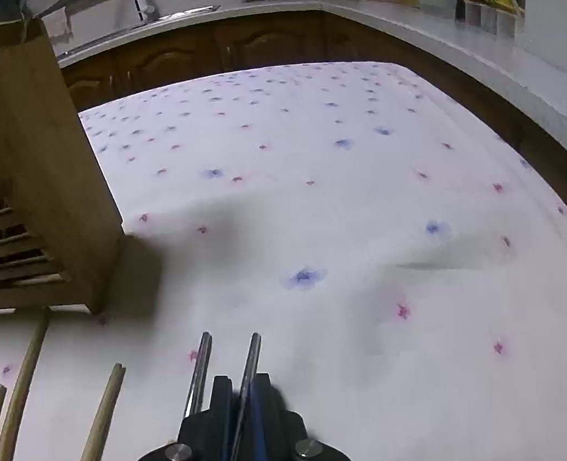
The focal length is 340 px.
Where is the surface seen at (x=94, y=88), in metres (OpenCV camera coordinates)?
(-0.653, -0.560, 1.021)

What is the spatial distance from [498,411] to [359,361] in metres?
0.07

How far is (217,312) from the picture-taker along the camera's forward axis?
146 millimetres

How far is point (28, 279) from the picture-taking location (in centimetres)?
13.5

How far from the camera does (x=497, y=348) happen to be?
0.393 ft

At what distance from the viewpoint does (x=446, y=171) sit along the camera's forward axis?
0.22 meters

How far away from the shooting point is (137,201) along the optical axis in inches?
8.56

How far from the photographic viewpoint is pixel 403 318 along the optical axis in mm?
136

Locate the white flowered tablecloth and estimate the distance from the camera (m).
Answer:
(393,198), 0.196 m

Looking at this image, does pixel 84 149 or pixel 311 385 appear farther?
pixel 84 149

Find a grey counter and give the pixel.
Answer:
[421,29]

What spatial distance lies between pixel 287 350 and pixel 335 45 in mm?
1062

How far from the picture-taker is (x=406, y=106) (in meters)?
0.30

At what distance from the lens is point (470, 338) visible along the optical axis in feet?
0.41

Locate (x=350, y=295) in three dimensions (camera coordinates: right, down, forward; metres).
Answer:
(0.030, 0.028, 0.146)

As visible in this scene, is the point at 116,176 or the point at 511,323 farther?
the point at 116,176

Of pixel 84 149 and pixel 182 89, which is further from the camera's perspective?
pixel 182 89

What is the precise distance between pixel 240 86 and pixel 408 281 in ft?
1.06

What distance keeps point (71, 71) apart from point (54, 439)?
1.28 m
